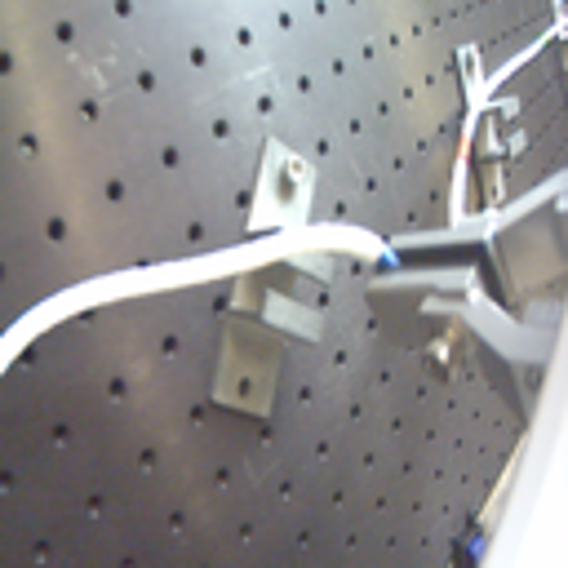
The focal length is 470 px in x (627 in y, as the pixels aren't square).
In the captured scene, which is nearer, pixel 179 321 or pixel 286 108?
pixel 179 321

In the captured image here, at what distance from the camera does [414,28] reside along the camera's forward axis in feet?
0.869

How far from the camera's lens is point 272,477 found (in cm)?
20.1

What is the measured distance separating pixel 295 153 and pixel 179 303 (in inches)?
2.90

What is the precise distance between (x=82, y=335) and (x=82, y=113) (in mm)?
60

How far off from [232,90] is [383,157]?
0.303ft

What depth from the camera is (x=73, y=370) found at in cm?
15.0

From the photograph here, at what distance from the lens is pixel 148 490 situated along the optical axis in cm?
16.7

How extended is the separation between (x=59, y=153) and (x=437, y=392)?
22.8 centimetres

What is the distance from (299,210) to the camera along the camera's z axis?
20.4 centimetres

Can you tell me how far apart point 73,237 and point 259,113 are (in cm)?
8.8

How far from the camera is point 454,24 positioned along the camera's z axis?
11.21 inches

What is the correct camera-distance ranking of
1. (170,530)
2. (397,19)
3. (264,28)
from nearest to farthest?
(170,530)
(264,28)
(397,19)

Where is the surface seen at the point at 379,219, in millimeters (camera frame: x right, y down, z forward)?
(47, -27, 239)

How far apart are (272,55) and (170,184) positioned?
67mm

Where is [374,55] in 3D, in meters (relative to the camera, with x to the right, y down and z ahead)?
(0.047, -0.094, 0.237)

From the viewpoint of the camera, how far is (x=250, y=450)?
19.4 centimetres

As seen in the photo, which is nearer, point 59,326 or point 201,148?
point 59,326

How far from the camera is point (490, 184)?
1.004 feet

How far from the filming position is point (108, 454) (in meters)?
0.158

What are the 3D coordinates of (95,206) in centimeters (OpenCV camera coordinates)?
(-6.8, -2.2, 15.4)

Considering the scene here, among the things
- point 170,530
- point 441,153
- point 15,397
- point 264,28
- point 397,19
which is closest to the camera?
point 15,397

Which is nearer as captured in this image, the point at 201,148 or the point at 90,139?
the point at 90,139
